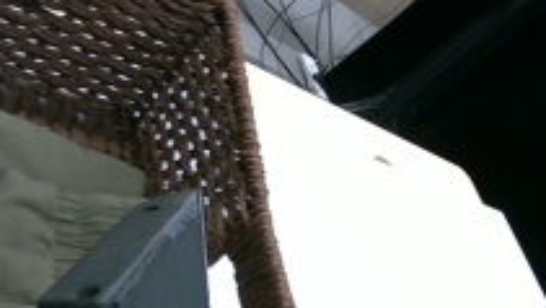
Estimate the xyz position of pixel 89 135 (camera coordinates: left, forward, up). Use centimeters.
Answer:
(11.1, 36.6, 1.0)

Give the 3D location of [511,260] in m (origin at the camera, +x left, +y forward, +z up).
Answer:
(-0.329, 0.733, -0.146)

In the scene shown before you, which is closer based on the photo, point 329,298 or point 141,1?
point 141,1

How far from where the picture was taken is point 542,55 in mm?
1410

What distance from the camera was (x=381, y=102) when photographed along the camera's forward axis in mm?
1716

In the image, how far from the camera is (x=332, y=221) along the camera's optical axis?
502 mm

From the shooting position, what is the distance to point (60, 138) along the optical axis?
32.3 cm

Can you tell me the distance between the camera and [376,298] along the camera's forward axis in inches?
18.66

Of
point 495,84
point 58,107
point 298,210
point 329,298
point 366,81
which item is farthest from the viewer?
point 366,81

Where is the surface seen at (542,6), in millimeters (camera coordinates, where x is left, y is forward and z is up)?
(-702, 1400, 387)

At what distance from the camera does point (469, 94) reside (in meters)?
1.568

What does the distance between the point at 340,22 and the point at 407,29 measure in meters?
0.405

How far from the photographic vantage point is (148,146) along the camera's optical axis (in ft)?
1.164

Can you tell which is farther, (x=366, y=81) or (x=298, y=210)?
(x=366, y=81)

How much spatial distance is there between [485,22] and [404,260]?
1146 mm

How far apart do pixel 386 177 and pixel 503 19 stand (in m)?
1.020

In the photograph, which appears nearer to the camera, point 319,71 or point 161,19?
point 161,19

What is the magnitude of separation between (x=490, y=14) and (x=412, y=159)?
0.911m

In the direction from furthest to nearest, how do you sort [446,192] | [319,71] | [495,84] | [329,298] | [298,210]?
1. [319,71]
2. [495,84]
3. [446,192]
4. [298,210]
5. [329,298]

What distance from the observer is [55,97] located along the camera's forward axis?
366mm

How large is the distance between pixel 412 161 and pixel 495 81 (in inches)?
35.04

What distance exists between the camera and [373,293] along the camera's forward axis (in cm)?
47.5

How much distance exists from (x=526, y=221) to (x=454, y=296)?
862 mm
